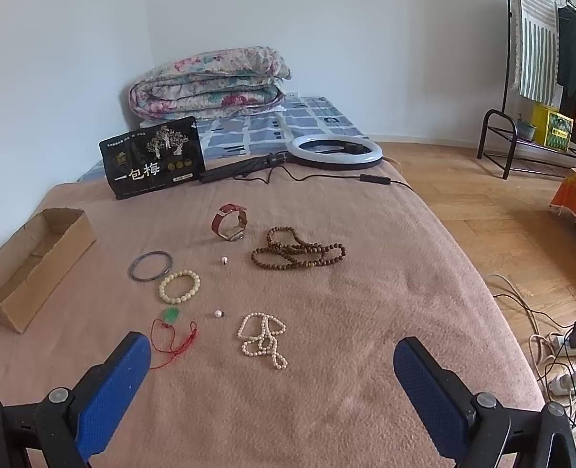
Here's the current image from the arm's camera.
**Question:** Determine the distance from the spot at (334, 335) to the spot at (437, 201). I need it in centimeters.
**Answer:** 111.7cm

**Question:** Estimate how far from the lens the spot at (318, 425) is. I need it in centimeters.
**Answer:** 22.8cm

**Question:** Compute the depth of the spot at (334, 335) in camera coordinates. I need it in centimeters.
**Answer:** 31.2cm

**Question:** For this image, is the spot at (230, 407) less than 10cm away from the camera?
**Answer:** nope

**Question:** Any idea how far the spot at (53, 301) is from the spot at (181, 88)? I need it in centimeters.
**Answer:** 111.8cm

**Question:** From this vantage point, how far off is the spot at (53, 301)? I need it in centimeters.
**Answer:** 35.0cm

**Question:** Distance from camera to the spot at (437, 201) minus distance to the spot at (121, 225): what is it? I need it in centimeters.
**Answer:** 68.4cm

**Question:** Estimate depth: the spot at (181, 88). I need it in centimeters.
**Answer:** 115.2cm

